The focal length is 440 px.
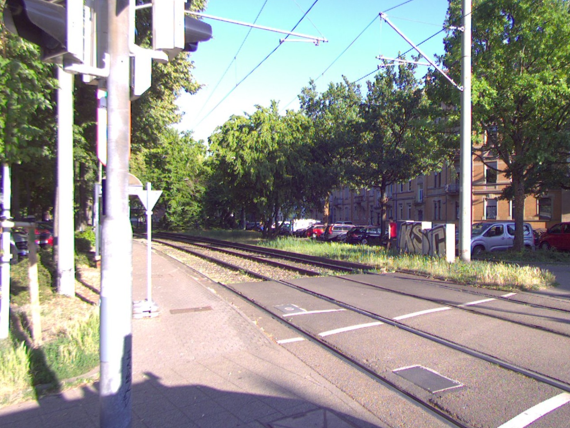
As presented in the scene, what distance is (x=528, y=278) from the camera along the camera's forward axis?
937cm

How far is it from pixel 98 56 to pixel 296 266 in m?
14.6

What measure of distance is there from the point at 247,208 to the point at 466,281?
26.7 meters

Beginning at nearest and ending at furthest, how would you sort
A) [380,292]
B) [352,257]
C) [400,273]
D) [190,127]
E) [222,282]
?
[380,292], [222,282], [400,273], [352,257], [190,127]

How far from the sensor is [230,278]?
12.5 m

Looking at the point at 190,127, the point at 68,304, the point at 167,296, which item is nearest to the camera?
the point at 68,304

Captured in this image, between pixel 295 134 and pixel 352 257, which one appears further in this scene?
pixel 295 134

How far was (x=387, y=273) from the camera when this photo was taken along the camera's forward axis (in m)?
12.5

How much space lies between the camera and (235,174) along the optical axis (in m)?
31.9

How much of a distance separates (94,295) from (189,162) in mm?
52871

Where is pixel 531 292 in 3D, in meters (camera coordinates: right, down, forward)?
(5.04, 1.54, 8.55)

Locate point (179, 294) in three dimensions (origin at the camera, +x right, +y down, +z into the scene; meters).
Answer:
(-2.01, 1.48, 8.59)

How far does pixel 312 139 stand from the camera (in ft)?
101

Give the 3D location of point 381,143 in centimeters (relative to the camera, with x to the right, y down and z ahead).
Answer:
(667, -464, 2977)

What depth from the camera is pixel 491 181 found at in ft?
142

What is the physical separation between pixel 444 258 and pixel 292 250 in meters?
8.88

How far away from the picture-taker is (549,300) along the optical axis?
7.80 m

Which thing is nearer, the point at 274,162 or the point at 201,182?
the point at 274,162

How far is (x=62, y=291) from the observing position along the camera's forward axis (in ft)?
28.6

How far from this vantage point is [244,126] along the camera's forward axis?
101ft

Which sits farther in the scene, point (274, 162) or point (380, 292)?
point (274, 162)

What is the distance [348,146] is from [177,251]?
1354cm

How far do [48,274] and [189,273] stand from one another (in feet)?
12.6
